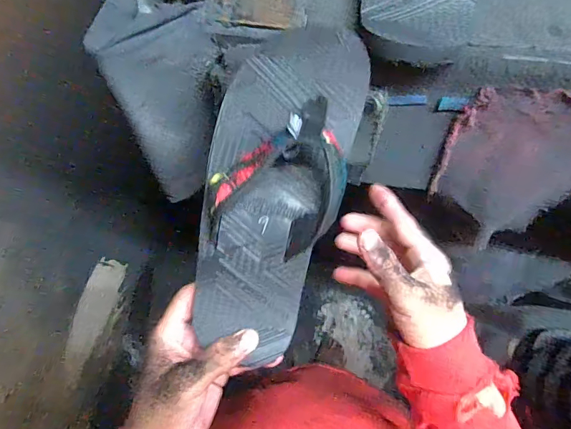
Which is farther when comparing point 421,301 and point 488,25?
point 488,25

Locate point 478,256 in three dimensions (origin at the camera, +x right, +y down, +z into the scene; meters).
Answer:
(0.430, 0.094, 0.890)

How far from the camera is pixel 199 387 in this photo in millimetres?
291

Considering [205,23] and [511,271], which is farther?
[511,271]

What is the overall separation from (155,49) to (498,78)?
0.285 meters

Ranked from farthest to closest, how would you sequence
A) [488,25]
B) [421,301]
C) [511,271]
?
1. [511,271]
2. [488,25]
3. [421,301]

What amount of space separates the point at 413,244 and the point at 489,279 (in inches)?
27.69

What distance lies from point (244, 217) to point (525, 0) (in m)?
0.297

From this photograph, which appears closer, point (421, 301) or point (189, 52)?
point (421, 301)

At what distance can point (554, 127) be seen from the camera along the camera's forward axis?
347 mm

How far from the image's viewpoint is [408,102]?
1.166 feet

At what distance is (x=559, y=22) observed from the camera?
32.7 cm

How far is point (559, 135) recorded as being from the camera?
0.353 meters

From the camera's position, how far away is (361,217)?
37.4cm

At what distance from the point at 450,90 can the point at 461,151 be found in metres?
0.071

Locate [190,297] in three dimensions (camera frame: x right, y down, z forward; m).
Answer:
(-0.079, 0.069, 0.332)

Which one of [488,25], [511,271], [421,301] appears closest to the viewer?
[421,301]

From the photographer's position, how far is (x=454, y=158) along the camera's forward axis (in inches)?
15.33

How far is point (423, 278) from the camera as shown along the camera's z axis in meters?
0.312

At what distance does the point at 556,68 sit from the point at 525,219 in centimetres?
20.6

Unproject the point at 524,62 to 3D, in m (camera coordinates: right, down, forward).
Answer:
(0.187, -0.118, 0.311)

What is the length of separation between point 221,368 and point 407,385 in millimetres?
153

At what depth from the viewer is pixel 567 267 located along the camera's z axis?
90.1cm
